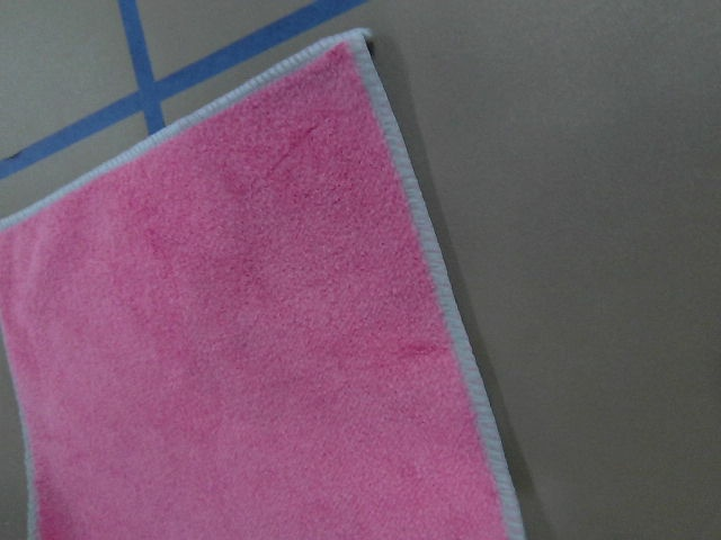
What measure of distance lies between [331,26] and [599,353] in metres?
0.16

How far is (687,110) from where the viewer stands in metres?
0.17

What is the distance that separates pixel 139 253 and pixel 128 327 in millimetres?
35

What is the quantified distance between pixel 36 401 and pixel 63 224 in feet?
0.30

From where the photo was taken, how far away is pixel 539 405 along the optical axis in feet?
0.61

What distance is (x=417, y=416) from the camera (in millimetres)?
196

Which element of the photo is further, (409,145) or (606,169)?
(409,145)

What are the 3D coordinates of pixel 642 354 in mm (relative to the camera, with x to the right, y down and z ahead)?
(95, 29, 174)

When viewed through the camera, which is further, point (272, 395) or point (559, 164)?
point (272, 395)

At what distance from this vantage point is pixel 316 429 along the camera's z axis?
21.0 centimetres

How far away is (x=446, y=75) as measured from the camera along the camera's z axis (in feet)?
0.65

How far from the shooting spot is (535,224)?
18.6 cm

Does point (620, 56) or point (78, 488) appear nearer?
point (620, 56)

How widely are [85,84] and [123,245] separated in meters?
0.09

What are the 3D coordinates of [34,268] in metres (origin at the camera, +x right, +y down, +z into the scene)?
(-0.165, -0.001, 0.265)

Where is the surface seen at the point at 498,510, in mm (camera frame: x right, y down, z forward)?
(49, 85, 185)

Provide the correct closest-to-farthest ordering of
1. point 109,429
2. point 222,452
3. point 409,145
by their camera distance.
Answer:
point 409,145 → point 222,452 → point 109,429

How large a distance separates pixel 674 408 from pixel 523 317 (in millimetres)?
55

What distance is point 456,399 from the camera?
19.0 cm

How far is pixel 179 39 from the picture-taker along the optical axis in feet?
0.78

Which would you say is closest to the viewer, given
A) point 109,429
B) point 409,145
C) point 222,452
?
point 409,145

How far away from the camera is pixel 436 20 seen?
0.20m

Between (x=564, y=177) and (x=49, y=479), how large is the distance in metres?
0.28
